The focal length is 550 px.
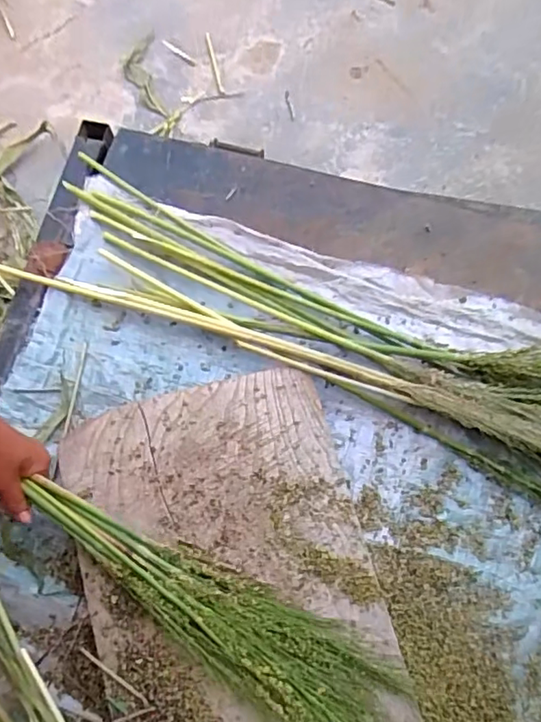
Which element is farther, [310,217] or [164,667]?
[310,217]

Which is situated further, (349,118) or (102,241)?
(349,118)

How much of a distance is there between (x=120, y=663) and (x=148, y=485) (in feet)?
0.620

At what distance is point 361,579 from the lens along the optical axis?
0.545 metres

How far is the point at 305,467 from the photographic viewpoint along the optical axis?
598 millimetres

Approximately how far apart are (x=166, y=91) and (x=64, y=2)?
448 mm

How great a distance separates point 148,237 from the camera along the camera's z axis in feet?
2.469

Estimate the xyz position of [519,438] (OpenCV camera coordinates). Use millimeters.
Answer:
(282, 90, 607)

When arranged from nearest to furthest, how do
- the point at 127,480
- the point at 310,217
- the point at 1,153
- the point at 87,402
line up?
the point at 127,480 → the point at 87,402 → the point at 310,217 → the point at 1,153

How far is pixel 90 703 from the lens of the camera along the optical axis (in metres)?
0.535

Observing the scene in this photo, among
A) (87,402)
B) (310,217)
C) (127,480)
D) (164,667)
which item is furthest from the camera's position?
(310,217)

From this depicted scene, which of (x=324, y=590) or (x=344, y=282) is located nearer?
(x=324, y=590)

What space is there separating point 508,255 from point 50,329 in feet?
1.942

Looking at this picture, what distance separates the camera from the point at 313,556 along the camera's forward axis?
556mm

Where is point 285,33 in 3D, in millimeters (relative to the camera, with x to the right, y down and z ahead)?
(44, -867, 1739)

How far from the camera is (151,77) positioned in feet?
5.160

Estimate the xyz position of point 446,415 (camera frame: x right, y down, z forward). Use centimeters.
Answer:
(21.0, 6.9, 64.9)

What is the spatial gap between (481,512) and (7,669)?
1.831 feet

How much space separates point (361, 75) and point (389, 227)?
1.042 metres

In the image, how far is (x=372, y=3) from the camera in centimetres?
170.4

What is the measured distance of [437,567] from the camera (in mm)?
593

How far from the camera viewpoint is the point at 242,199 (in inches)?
30.85

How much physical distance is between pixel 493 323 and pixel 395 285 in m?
0.133
